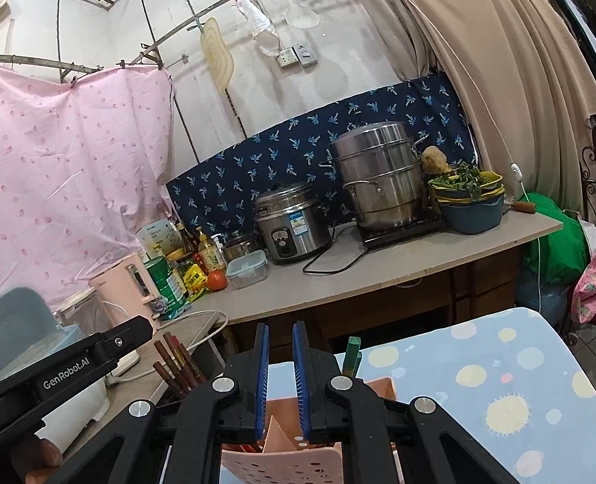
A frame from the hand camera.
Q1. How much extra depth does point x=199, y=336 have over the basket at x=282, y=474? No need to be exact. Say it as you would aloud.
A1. forty-three centimetres

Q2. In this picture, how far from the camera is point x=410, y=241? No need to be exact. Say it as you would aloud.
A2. eighty centimetres

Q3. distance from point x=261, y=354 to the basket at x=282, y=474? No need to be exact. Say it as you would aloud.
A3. nineteen centimetres

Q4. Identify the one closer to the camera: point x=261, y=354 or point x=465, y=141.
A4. point x=261, y=354

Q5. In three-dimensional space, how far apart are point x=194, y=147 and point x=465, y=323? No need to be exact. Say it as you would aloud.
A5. one hundred thirty-eight centimetres

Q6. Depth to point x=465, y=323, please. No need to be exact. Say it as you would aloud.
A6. forty-one centimetres

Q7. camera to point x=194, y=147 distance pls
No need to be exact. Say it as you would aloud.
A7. one hundred thirty centimetres

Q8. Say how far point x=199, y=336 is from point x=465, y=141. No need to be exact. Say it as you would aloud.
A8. one hundred eighteen centimetres

